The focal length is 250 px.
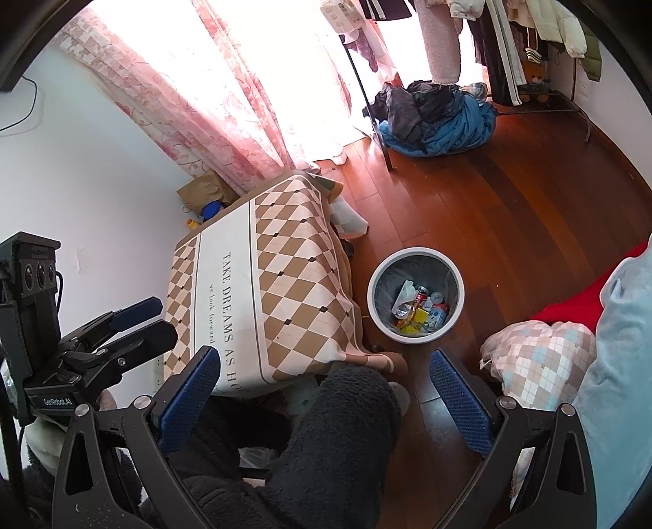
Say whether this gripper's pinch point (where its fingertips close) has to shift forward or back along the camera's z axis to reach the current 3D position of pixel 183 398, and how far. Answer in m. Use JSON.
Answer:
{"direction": "back", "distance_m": 0.055}

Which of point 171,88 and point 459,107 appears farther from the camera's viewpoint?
point 459,107

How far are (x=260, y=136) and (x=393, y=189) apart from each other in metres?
0.70

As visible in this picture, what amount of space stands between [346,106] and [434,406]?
1397 millimetres

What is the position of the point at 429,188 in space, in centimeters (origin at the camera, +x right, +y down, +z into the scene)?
(47.4, -39.5, 101.4)

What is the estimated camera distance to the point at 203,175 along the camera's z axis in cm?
127.6

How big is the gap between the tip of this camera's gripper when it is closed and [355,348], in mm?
429

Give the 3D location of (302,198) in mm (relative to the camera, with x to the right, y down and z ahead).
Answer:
(-59, -211, 662)

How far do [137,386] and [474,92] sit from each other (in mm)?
1938

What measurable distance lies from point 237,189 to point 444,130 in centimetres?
117.0

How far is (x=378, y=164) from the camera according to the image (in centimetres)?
120.2

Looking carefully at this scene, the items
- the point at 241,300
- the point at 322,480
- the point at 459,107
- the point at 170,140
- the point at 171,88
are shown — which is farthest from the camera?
the point at 170,140

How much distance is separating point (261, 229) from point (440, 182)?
826 millimetres

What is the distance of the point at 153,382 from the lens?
0.83 m

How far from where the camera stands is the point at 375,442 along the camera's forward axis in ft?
1.01

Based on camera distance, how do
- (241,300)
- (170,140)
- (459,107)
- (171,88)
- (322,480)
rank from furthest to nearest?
(170,140), (459,107), (171,88), (241,300), (322,480)

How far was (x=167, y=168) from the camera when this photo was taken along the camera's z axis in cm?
120.0

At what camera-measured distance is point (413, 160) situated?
43.80 inches

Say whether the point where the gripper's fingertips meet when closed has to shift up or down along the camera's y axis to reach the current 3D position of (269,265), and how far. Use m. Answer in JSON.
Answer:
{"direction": "up", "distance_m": 0.062}

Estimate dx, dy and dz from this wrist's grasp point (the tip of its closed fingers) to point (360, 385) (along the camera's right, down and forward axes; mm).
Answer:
(55, 132, 230)

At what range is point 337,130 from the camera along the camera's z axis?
4.042ft

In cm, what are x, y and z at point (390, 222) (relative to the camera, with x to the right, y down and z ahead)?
(28.1, -22.9, 103.4)

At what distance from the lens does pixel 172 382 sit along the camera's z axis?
7.9cm

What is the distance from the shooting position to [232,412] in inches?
22.34

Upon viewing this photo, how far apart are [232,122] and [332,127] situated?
53.4 cm

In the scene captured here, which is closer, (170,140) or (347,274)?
(347,274)

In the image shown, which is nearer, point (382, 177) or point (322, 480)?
point (322, 480)
